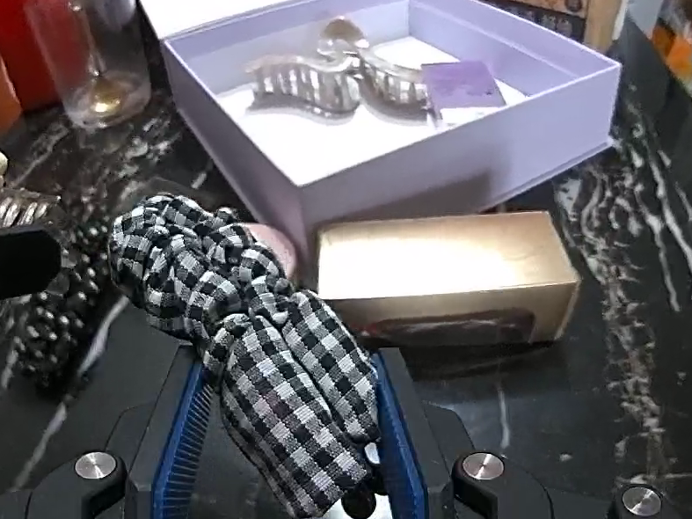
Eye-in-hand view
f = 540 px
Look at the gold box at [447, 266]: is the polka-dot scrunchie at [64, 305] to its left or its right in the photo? left
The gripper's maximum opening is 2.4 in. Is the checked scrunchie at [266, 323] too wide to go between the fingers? nope
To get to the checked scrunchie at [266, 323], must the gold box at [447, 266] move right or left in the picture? left
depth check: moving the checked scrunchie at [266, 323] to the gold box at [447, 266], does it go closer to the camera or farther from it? farther
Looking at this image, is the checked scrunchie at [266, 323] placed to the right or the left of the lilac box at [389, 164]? left
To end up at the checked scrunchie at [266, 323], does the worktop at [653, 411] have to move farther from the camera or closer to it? closer
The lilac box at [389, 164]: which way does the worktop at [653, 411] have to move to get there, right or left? left
